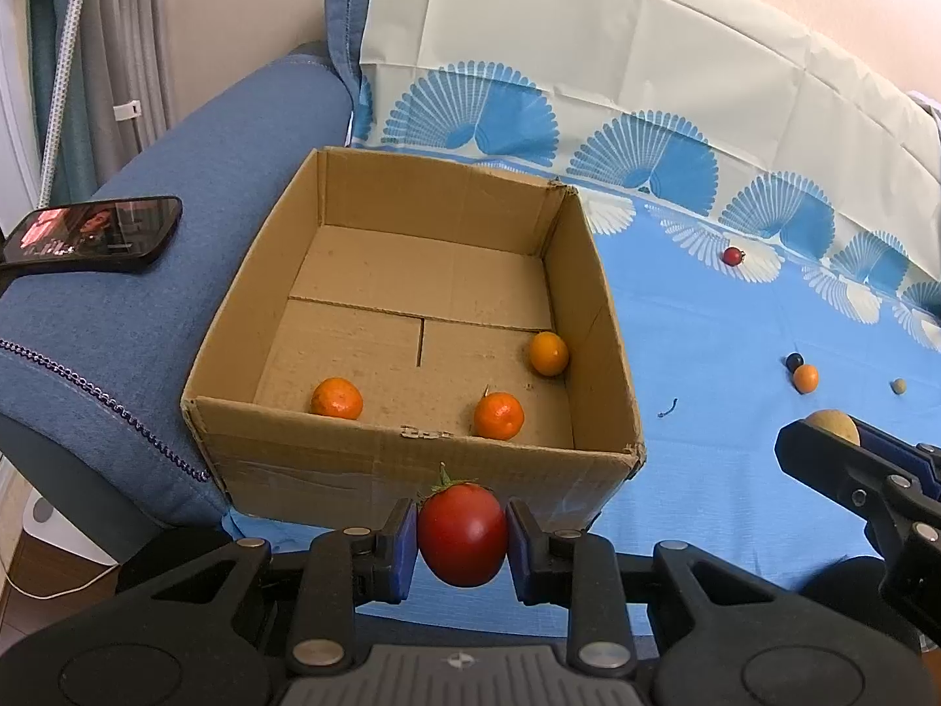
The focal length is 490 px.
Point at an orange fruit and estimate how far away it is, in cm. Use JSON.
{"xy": [497, 415], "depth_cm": 36.6}
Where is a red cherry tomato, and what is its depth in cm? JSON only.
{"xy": [461, 527], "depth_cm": 13.1}
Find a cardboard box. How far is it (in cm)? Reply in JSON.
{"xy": [403, 276], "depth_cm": 49.6}
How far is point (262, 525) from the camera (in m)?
0.337
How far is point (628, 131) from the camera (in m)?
0.661
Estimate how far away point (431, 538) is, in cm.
13.3
